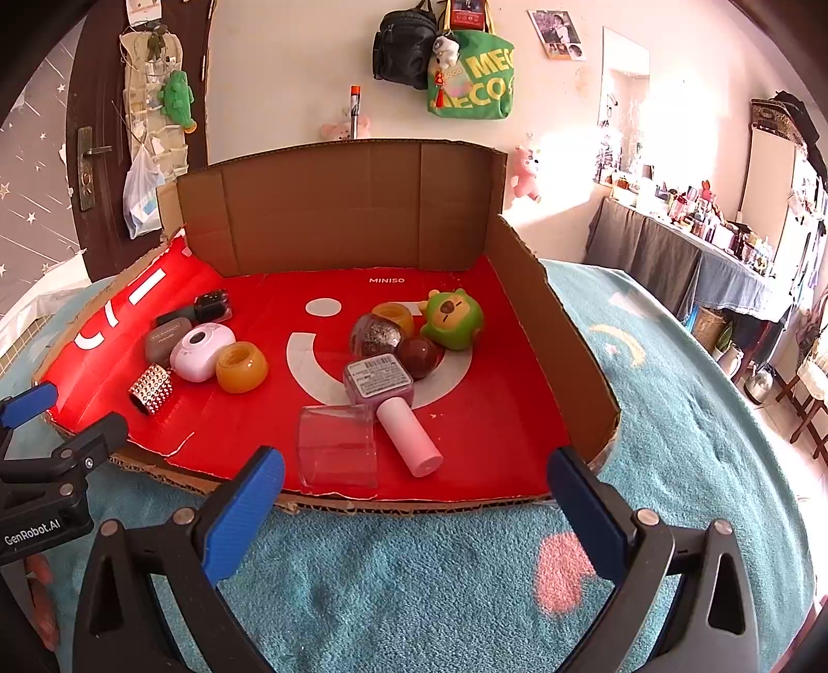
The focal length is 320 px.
Operator: Which is narrower in reality: the barcode label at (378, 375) or the green toy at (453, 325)?
Robot: barcode label
Operator: How do I get the green toy at (453, 325) to the location of the barcode label at (378, 375)? Answer in camera directions: left/right, up/down, forward/back. Use centimeters.
Robot: left 4.6; down 3.1; back 3.5
